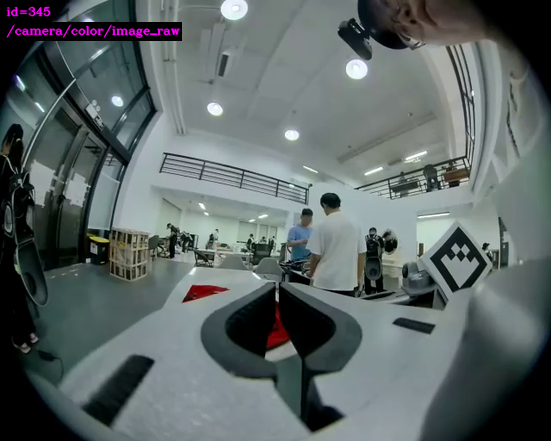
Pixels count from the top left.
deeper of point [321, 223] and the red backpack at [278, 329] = point [321, 223]
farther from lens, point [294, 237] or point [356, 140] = point [356, 140]
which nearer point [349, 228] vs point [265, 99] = point [349, 228]
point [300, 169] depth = 6.5 m
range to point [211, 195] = 4.3 m
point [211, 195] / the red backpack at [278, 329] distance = 4.7 m
